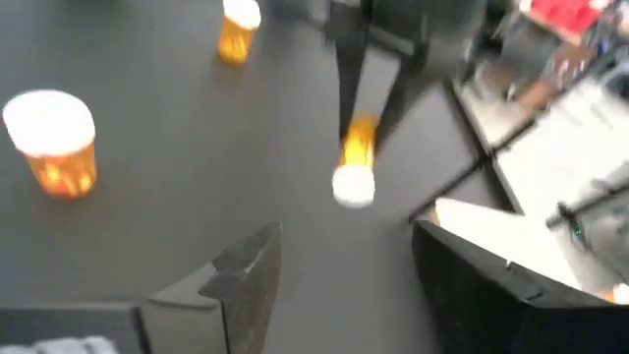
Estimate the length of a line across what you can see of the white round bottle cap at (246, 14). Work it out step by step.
True size ≈ 4.4 cm
Endpoints: (224, 14), (259, 14)
Apparent size = 259 - 224 = 35 px
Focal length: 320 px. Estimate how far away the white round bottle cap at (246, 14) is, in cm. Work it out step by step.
Depth = focal length * true size / apparent size = 320 * 4.4 / 35 = 40.2 cm
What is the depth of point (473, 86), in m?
3.04
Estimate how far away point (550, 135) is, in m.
3.26
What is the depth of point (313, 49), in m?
0.53
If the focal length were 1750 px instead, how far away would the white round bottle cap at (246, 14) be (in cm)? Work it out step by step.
Depth = focal length * true size / apparent size = 1750 * 4.4 / 35 = 220.0 cm
